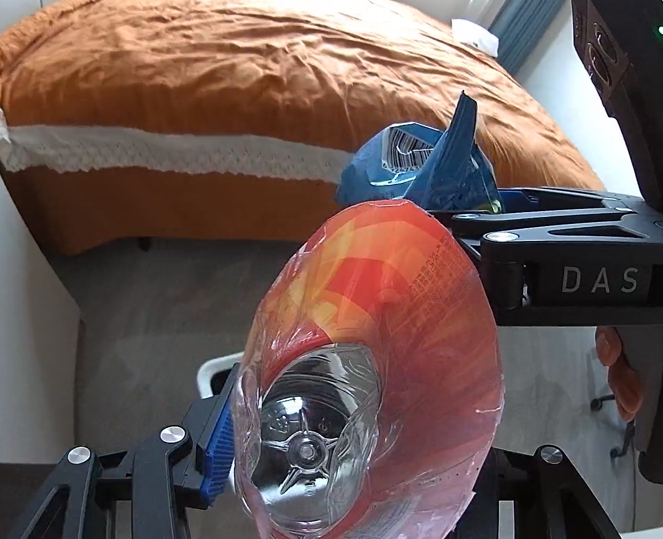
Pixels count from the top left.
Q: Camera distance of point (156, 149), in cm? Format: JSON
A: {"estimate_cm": 44}
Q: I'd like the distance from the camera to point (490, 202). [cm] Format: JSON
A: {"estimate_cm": 13}
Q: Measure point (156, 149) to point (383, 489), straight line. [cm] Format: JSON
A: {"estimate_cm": 53}
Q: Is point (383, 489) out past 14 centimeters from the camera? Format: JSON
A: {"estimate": false}
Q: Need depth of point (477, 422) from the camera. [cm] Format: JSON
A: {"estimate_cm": 6}
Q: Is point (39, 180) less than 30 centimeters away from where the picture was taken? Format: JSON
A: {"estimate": false}
